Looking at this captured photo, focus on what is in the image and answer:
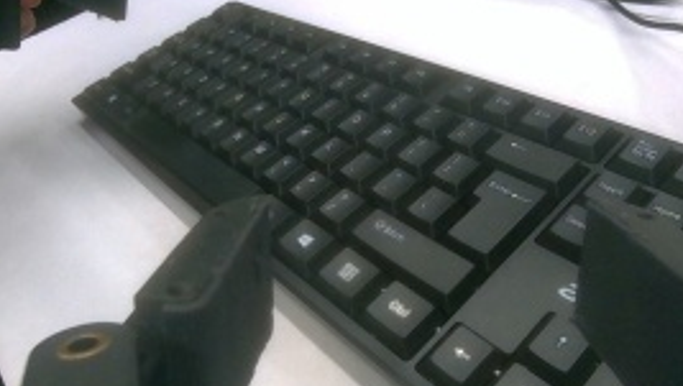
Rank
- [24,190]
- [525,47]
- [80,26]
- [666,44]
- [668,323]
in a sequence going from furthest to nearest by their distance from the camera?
[80,26] > [24,190] > [525,47] > [666,44] > [668,323]

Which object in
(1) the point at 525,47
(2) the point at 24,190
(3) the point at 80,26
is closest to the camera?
(1) the point at 525,47

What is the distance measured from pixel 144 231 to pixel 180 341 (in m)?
0.21

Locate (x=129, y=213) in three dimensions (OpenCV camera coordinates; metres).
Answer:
(-0.102, 0.010, 0.275)

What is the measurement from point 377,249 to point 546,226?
0.06 metres

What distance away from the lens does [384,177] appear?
0.696 feet

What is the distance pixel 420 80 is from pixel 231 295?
0.642 ft

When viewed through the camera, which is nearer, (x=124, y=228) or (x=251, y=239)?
(x=251, y=239)

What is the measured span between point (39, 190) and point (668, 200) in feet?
0.99

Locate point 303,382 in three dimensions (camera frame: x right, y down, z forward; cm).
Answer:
(-1.2, 6.2, 18.3)

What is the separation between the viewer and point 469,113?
233 mm

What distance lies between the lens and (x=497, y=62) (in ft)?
0.95

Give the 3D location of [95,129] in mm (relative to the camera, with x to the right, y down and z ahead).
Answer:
(-147, -39, 345)

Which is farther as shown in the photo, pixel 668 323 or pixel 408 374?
pixel 408 374

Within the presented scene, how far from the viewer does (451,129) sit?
22.5 cm

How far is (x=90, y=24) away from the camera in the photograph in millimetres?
486

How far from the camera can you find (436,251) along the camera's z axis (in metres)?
0.18

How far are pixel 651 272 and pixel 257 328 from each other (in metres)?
0.06

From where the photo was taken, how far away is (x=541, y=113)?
0.703 ft

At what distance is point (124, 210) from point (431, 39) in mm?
193

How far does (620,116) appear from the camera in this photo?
0.23 m

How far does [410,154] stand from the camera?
21.8 cm

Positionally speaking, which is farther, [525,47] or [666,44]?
[525,47]
